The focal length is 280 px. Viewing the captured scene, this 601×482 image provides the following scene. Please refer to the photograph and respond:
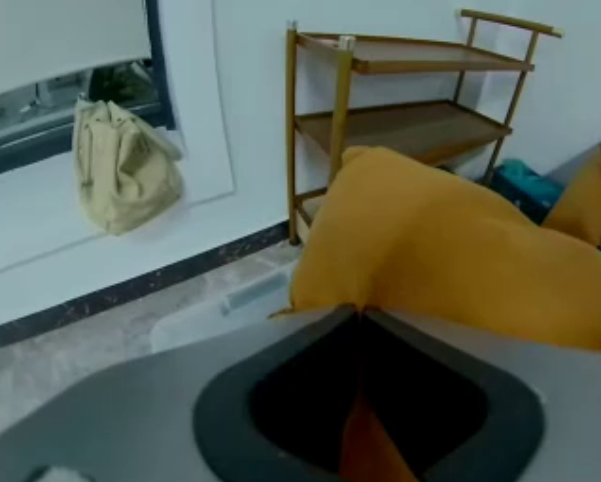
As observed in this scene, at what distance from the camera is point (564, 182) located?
0.741 m

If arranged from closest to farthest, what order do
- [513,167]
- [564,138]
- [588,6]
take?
[588,6]
[564,138]
[513,167]

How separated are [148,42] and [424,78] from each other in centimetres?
83.5

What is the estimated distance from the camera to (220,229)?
850 mm

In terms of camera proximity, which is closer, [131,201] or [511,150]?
[131,201]

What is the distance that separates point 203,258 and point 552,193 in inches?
46.01

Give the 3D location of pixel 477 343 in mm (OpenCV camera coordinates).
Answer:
(50, 33, 75)

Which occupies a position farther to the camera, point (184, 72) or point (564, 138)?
point (564, 138)

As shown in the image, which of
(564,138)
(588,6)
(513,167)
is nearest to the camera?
(588,6)

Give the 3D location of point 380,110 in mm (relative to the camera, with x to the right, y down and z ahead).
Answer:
(237, -396, 780)

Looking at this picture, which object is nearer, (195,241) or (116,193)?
(116,193)

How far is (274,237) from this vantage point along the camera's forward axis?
3.223ft

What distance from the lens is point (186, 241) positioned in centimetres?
82.2

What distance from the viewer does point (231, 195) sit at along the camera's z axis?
789 millimetres

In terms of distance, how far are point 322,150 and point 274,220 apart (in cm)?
37.9

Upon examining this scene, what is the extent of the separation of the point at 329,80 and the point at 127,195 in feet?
1.803

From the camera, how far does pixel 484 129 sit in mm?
722

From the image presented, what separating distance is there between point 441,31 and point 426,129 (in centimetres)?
37.5

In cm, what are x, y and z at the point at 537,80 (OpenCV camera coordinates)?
(81.2, -53.2, 66.0)

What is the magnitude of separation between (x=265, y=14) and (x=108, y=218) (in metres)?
0.520

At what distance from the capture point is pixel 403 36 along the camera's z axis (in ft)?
2.147

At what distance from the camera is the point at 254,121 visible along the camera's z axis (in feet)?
2.179

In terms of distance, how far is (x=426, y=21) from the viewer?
64.3 cm
